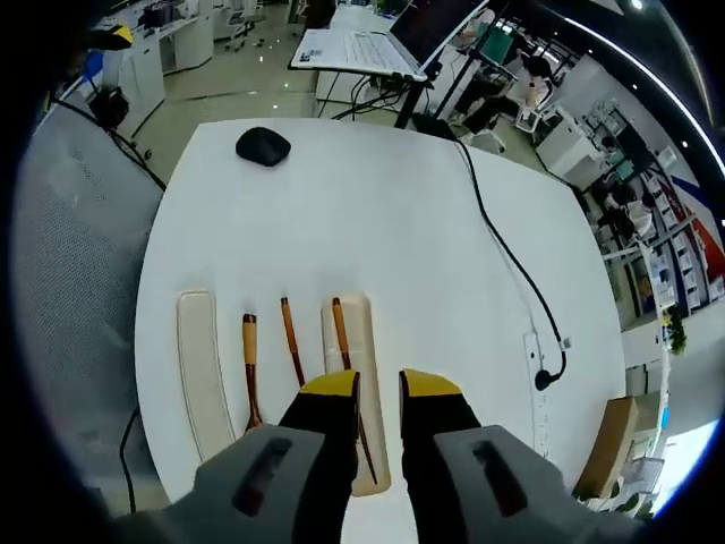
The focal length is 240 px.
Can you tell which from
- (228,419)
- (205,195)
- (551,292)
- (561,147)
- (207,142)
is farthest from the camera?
(561,147)

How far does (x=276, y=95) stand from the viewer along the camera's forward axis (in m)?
1.593

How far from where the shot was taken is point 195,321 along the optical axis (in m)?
0.219

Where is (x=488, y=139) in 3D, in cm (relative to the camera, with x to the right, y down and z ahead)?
(115.2, -125.0, 195.4)

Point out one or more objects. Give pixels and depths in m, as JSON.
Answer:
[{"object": "table", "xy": [373, 215], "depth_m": 0.344}, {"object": "case", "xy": [360, 339], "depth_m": 0.262}]

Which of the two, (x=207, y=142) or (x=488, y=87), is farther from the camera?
(x=488, y=87)

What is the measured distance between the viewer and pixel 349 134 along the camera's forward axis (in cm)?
41.1

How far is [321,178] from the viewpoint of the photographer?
1.141ft

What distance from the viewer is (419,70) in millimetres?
369

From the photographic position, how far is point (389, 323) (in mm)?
286

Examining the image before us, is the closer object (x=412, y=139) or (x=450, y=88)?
(x=412, y=139)

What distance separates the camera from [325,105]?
1.671 meters

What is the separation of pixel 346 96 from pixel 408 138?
1735mm

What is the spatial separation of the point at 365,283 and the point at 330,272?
46 millimetres

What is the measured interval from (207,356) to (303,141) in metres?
0.369

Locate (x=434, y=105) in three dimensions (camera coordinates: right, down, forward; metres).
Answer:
(0.554, -1.441, 1.771)

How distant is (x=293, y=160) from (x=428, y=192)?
23.5 centimetres

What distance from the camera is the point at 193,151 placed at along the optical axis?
306 millimetres
